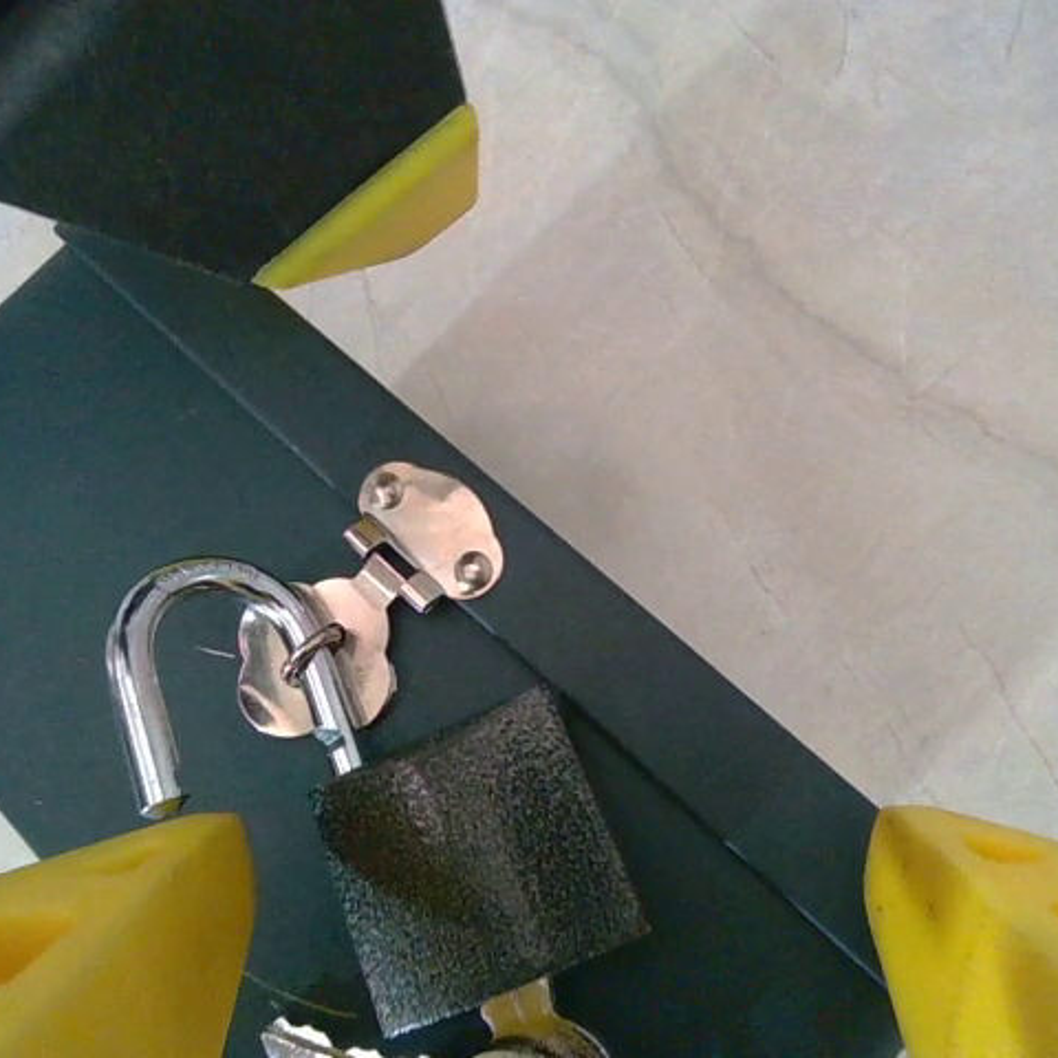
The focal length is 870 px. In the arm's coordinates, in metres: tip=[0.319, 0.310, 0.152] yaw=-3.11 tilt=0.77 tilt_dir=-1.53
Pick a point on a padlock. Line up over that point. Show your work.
Padlock: at (477, 882)
Where the gripper would land: (556, 858)
Offset right in the picture: about -0.009 m
Offset up in the picture: about -0.003 m
Picture right, in the arm's axes = (cos(yaw), sin(yaw)) = (cos(-3.11), sin(-3.11)) = (-1.000, -0.032)
Picture up, in the arm's axes = (-sin(yaw), cos(yaw)) = (0.032, -1.000)
Move = offset right * picture right + offset up * picture up = -0.009 * (-1.000, -0.032) + (-0.003) * (0.032, -1.000) = (0.009, 0.003) m
Target = tip + move = (0.319, 0.310) + (0.009, 0.003) = (0.328, 0.313) m
Length of the move = sqrt(0.009^2 + 0.003^2) = 0.009 m
Lined up before moving (within 0.02 m)? 0.009 < 0.02, so yes
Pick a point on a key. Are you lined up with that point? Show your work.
Key: at (523, 1012)
Where the gripper would land: (556, 858)
Offset right in the picture: about -0.005 m
Offset up in the picture: about -0.016 m
Picture right, in the arm's axes = (cos(yaw), sin(yaw)) = (cos(-3.11), sin(-3.11)) = (-1.000, -0.032)
Picture up, in the arm's axes = (-sin(yaw), cos(yaw)) = (0.032, -1.000)
Move = offset right * picture right + offset up * picture up = -0.005 * (-1.000, -0.032) + (-0.016) * (0.032, -1.000) = (0.004, 0.016) m
Target = tip + move = (0.319, 0.310) + (0.004, 0.016) = (0.323, 0.326) m
Length of the move = sqrt(0.004^2 + 0.016^2) = 0.016 m
Lined up (within 0.02 m)? 0.016 < 0.02, so yes
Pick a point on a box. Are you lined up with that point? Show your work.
Box: at (45, 530)
Where the gripper would land: (556, 858)
Offset right in the picture: about -0.075 m
Offset up in the picture: about 0.043 m
Picture right, in the arm's axes = (cos(yaw), sin(yaw)) = (cos(-3.11), sin(-3.11)) = (-1.000, -0.032)
Picture up, in the arm's axes = (-sin(yaw), cos(yaw)) = (0.032, -1.000)
Move = offset right * picture right + offset up * picture up = -0.075 * (-1.000, -0.032) + 0.043 * (0.032, -1.000) = (0.076, -0.041) m
Target = tip + move = (0.319, 0.310) + (0.076, -0.041) = (0.395, 0.269) m
Length of the move = sqrt(0.076^2 + (-0.041)^2) = 0.086 m
Lined up (within 0.02 m)? 0.086 >= 0.02, so no
